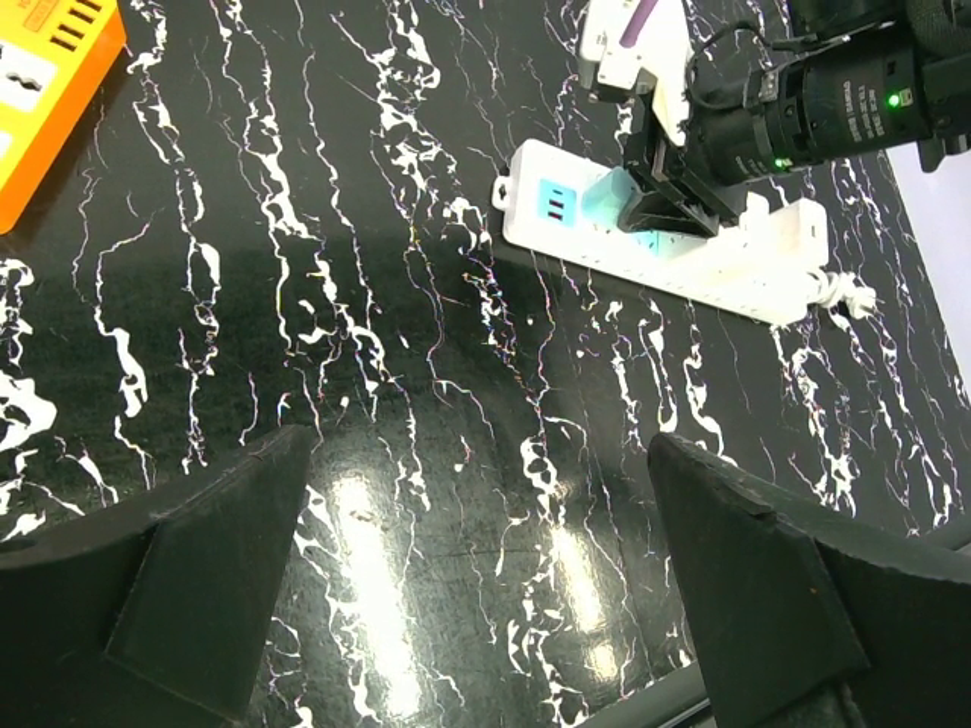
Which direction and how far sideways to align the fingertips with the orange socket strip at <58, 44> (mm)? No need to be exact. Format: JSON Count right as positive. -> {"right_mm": -243}
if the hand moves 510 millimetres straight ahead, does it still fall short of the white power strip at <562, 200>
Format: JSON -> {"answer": false}
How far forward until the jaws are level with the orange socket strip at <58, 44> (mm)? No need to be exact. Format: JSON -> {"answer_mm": 272}
